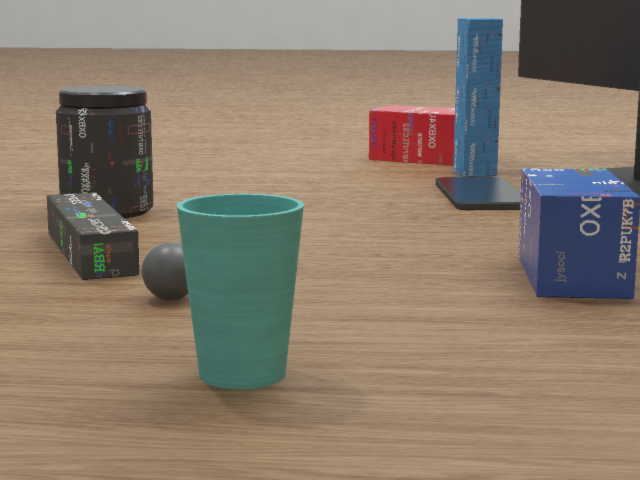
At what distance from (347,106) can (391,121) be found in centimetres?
74.1

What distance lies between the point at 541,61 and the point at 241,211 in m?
0.88

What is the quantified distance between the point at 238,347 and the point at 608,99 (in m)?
1.88

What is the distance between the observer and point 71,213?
90.5 centimetres

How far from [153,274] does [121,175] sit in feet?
1.02

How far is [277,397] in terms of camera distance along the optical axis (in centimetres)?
59.2

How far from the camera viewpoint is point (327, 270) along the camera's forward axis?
0.87 m

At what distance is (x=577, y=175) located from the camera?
861 mm

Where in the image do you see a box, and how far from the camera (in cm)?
(578,233), 78.0 cm

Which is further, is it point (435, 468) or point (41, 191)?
point (41, 191)

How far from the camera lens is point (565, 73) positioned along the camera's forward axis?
54.59 inches

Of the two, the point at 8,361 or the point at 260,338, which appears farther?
the point at 8,361

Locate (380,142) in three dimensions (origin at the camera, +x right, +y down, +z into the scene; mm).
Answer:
(77, -125, 1444)

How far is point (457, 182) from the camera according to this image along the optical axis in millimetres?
1230

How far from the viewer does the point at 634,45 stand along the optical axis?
126.3cm

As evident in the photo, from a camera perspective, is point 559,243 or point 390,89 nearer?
point 559,243

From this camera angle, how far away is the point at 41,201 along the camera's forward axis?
1154mm

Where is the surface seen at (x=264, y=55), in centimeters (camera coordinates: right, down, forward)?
(-19.8, -65.7, 402.4)
